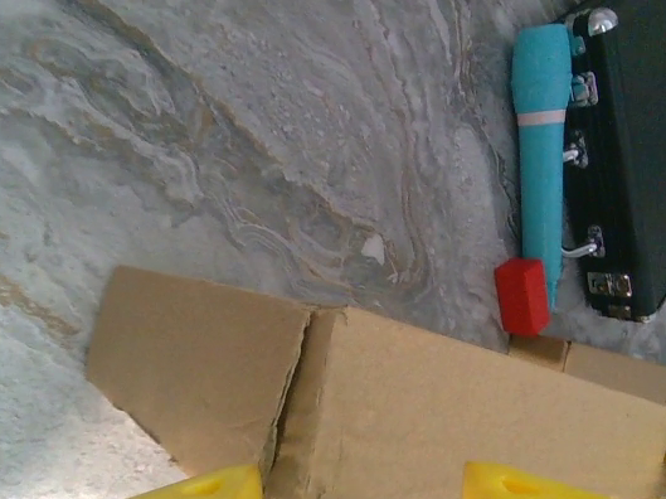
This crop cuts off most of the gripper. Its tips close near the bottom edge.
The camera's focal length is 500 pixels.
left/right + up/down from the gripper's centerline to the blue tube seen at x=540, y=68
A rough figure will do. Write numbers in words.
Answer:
right fourteen centimetres and up seven centimetres
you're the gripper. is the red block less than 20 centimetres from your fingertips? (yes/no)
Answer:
no
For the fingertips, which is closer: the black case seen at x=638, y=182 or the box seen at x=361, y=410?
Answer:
the box
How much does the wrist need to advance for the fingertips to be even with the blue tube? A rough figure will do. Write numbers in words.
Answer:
thirty-four centimetres
